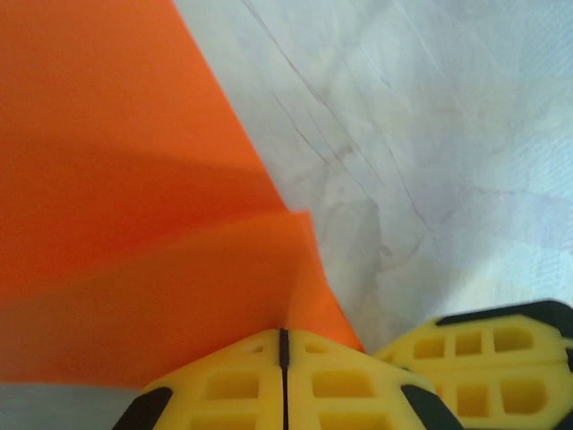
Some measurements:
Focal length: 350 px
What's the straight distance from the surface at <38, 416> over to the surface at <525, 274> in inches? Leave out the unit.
9.8
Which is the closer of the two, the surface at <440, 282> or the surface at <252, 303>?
surface at <252, 303>
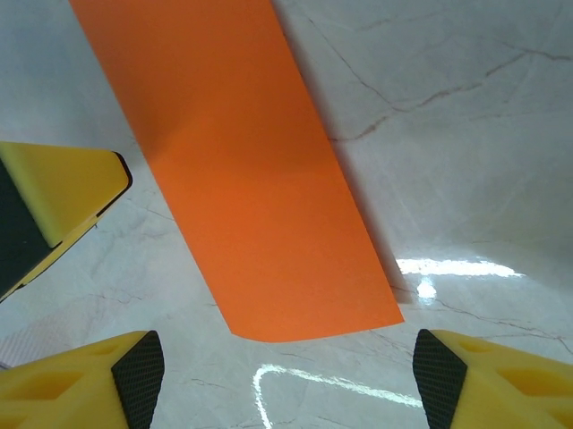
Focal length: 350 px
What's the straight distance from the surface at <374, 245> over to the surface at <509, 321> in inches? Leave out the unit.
2.0
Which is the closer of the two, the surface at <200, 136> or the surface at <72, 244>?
surface at <72, 244>
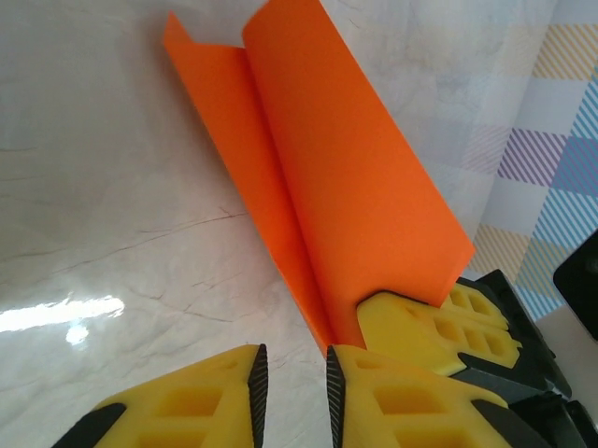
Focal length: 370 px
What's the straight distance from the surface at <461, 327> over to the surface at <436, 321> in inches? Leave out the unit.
0.4
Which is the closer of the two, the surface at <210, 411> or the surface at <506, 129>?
surface at <210, 411>
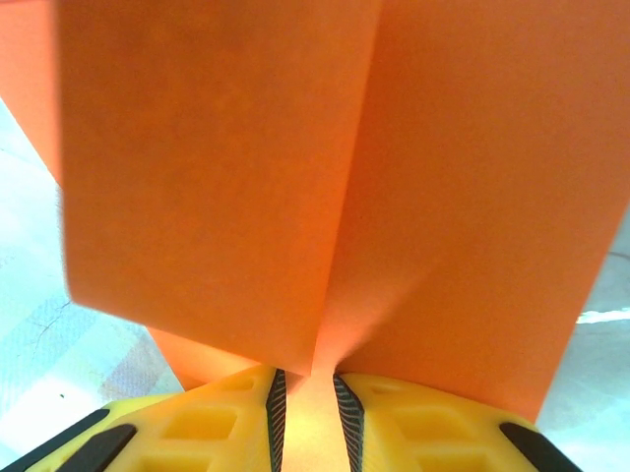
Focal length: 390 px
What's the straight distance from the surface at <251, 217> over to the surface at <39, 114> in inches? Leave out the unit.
1.7
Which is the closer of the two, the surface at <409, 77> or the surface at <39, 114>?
surface at <409, 77>
